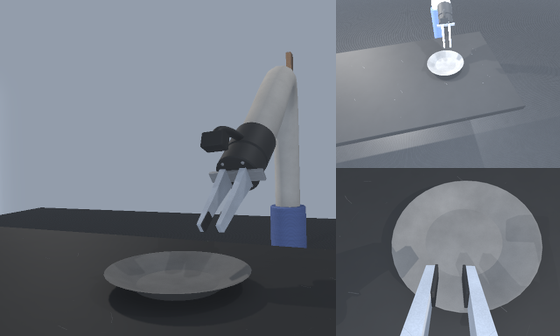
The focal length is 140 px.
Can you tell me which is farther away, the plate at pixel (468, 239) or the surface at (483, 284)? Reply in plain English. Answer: Looks like the plate at pixel (468, 239).
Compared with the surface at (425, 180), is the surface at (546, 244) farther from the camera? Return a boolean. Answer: false
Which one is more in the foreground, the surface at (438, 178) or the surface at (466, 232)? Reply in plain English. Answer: That would be the surface at (466, 232).
